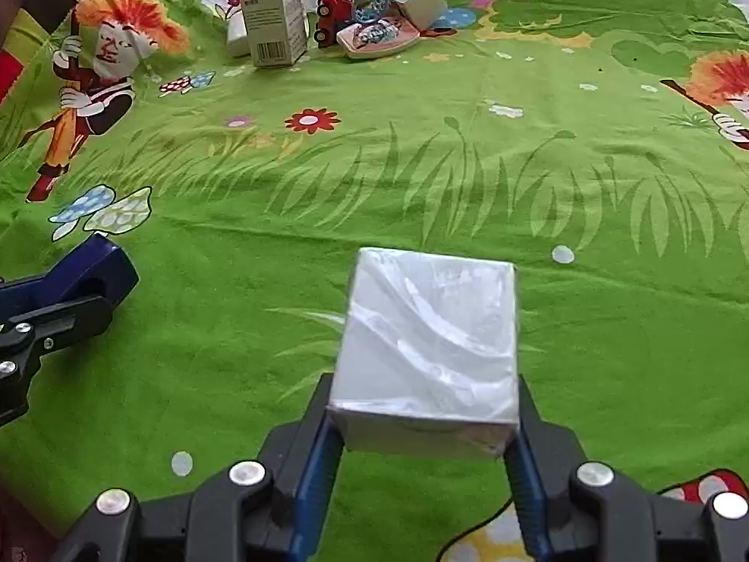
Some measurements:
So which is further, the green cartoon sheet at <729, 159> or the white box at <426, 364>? green cartoon sheet
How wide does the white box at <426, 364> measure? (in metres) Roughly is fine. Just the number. 0.04
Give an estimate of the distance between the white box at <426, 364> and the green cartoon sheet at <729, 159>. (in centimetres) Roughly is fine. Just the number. 25
